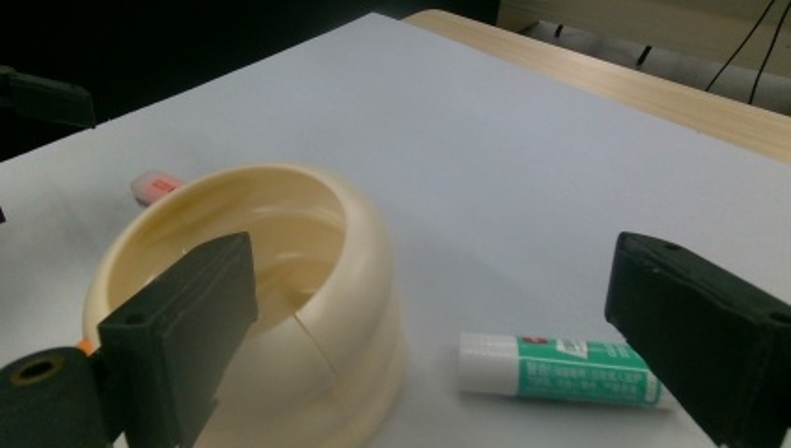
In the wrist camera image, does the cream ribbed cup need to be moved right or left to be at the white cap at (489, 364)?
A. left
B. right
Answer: B
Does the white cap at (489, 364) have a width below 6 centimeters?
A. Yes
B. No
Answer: A
